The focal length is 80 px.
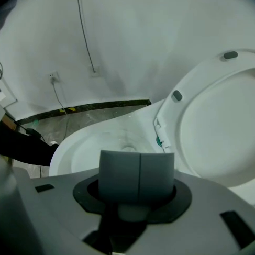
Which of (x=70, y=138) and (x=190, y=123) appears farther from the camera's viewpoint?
(x=70, y=138)

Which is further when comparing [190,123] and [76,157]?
[76,157]

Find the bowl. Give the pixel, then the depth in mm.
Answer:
(72, 151), 269 mm

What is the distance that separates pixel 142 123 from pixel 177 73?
1.873ft

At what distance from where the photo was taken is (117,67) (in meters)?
0.545

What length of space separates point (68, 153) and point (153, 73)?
0.873m

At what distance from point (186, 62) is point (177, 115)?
0.547m

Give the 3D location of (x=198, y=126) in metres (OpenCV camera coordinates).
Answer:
(0.193, -0.002, 0.169)

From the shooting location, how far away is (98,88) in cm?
65.6

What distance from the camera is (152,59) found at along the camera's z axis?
1.736 feet

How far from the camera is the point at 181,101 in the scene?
19.9 centimetres

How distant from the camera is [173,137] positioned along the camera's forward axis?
232 millimetres

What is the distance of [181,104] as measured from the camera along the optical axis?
0.200 meters

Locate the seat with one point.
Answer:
(203,75)

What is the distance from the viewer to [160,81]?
70.9cm

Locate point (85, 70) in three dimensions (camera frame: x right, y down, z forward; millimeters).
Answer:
(-324, -427, 489)

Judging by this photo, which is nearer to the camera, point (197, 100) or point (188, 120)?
point (197, 100)

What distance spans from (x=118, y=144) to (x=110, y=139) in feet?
0.145

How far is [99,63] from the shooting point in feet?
1.573
